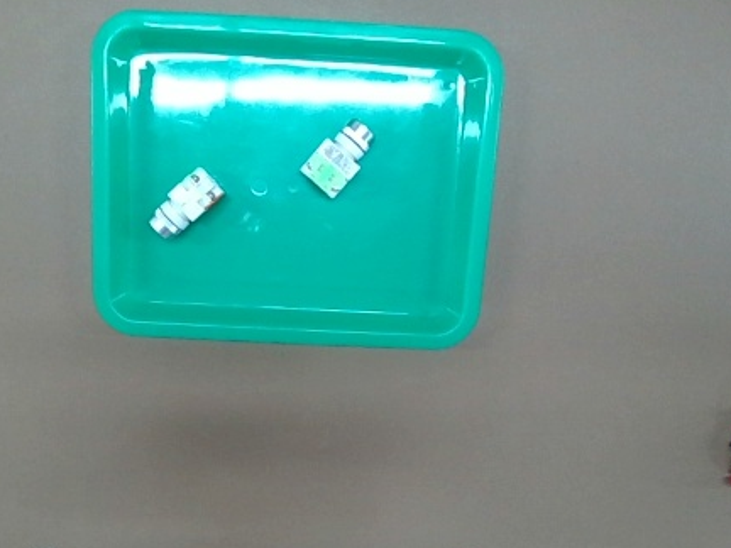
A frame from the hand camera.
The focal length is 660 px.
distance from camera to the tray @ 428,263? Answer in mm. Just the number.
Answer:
588
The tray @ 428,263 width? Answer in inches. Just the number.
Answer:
13.1
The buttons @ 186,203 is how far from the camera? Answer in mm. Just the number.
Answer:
543
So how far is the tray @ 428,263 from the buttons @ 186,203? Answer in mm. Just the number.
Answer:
218
